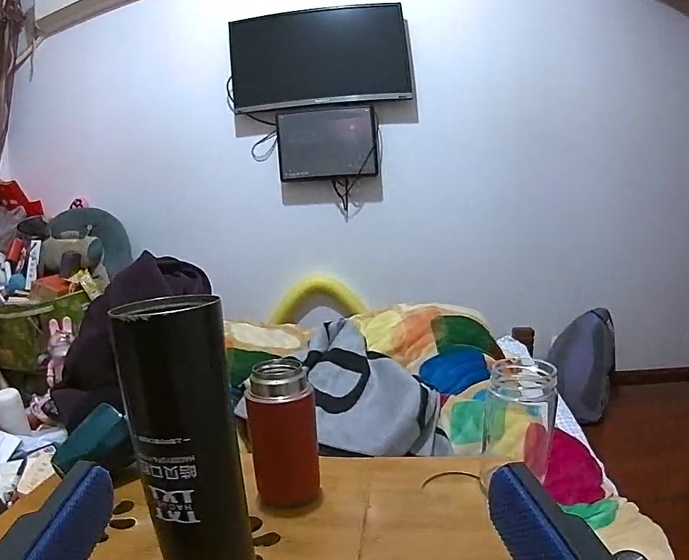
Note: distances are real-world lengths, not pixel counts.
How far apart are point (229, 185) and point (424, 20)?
3.673ft

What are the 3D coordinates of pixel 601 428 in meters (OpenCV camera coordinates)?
(1.092, 0.568, 1.583)

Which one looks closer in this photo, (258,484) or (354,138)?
(258,484)

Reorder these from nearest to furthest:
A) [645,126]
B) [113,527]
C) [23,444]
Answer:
[113,527] → [23,444] → [645,126]

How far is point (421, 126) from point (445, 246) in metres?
0.508

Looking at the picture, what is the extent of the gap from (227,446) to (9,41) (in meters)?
2.650

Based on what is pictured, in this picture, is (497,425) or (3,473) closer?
(497,425)

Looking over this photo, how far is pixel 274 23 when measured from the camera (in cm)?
166.7

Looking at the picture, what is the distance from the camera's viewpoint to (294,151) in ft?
5.795

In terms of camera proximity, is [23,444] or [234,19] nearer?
[23,444]

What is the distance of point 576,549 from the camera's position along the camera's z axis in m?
0.069

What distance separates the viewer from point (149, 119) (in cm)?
183.7

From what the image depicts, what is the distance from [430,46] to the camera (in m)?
1.697

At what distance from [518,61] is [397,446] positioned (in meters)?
1.746

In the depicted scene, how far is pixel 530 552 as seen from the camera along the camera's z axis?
0.081 metres

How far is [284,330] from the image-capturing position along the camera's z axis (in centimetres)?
119.5

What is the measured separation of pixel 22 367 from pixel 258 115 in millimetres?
1518

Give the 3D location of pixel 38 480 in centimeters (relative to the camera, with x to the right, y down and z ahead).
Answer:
(-57.9, 36.7, 64.6)

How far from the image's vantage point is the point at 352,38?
65.43 inches

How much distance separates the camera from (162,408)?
0.206m

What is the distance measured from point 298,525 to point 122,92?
210.5 cm

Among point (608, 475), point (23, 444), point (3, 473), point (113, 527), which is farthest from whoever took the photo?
point (608, 475)

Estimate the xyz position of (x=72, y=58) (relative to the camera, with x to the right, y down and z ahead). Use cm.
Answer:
(-132.9, -119.8, 179.3)
